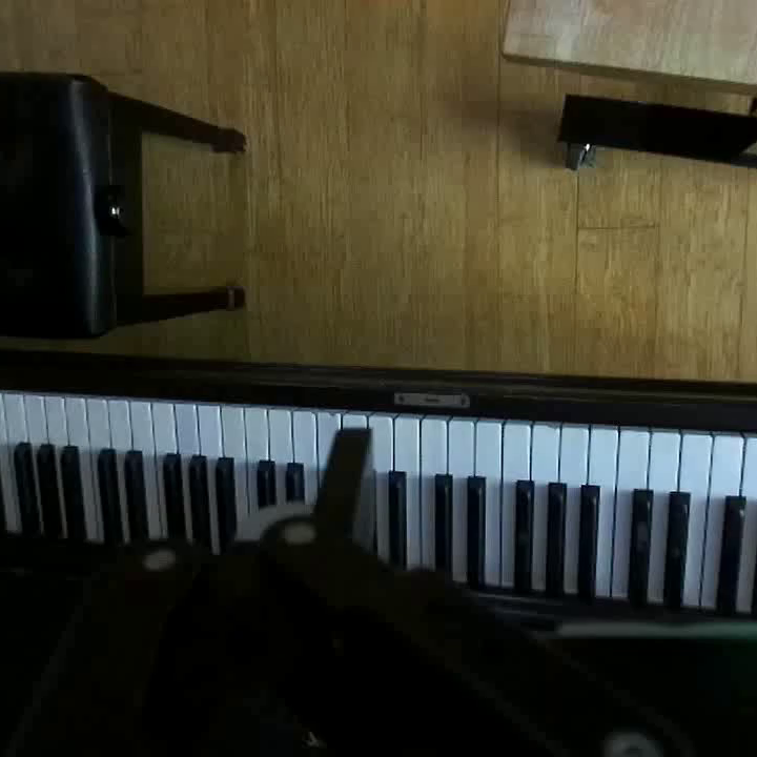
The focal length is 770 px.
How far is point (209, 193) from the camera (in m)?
1.465
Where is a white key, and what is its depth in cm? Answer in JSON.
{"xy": [631, 471], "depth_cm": 62.2}
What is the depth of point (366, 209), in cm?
140.0
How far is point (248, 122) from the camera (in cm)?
141.9
